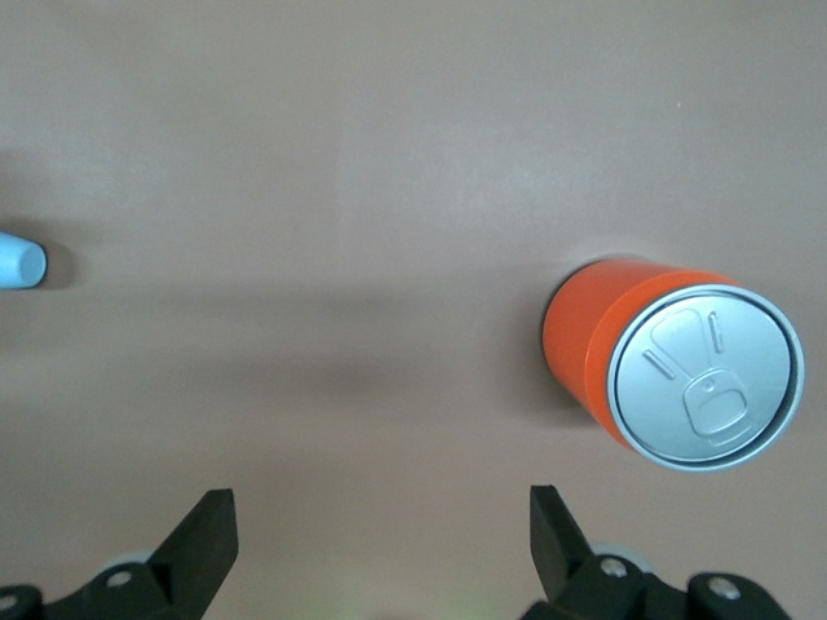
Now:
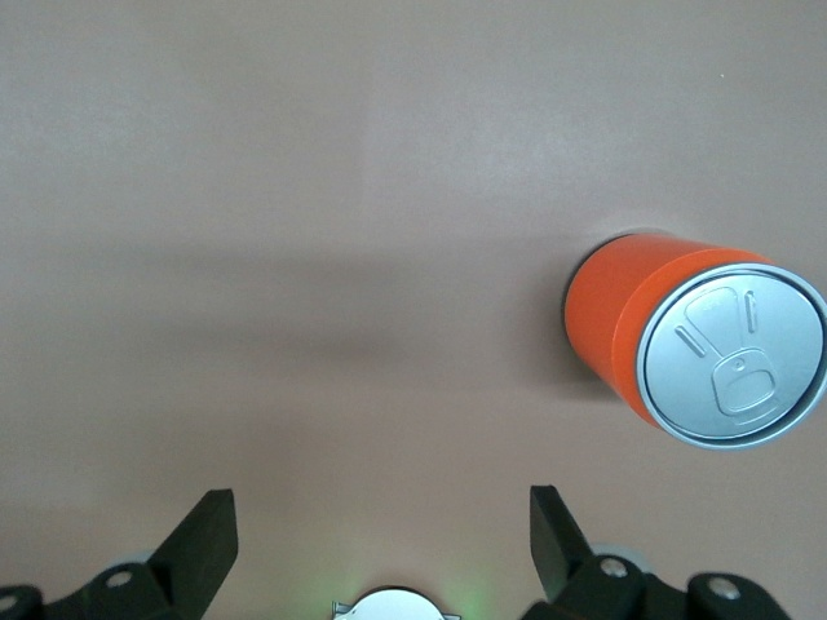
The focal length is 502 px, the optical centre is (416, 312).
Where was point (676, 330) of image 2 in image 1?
[644, 353]
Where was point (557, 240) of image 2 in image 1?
[531, 269]
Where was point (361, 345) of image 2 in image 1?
[343, 381]
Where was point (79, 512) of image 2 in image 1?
[64, 565]
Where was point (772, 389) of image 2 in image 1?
[744, 408]
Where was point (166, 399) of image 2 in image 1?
[151, 444]
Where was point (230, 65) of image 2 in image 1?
[205, 116]
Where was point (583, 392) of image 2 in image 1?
[567, 418]
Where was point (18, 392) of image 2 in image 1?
[2, 443]
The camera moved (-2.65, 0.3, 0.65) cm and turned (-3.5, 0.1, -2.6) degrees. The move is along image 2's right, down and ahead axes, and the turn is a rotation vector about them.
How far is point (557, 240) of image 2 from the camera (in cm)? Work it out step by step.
In image 1: (531, 269)
Lens distortion: small
Corrected for the turn = (531, 269) rotated by (3.5, -0.1, 2.6) degrees = (533, 243)
Parallax in x = 533 - 557 = -24 px
Pixels from centre = 533 - 416 = 117 px
Depth = (focal length * move right - pixels from centre * move ahead) / parallax = (502 * (-2.65) - 117 * 0.65) / (-24) = (-1330.3 - 76.05) / (-24) = -1406.35 / (-24) = 58.6 cm
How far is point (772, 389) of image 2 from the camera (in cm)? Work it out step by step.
In image 1: (744, 408)
Lens distortion: small
Corrected for the turn = (744, 408) rotated by (3.5, -0.1, 2.6) degrees = (735, 391)
Parallax in x = 735 - 772 = -37 px
Pixels from centre = 735 - 416 = 319 px
Depth = (focal length * move right - pixels from centre * move ahead) / parallax = (502 * (-2.65) - 319 * 0.65) / (-37) = (-1330.3 - 207.35) / (-37) = -1537.65 / (-37) = 41.6 cm
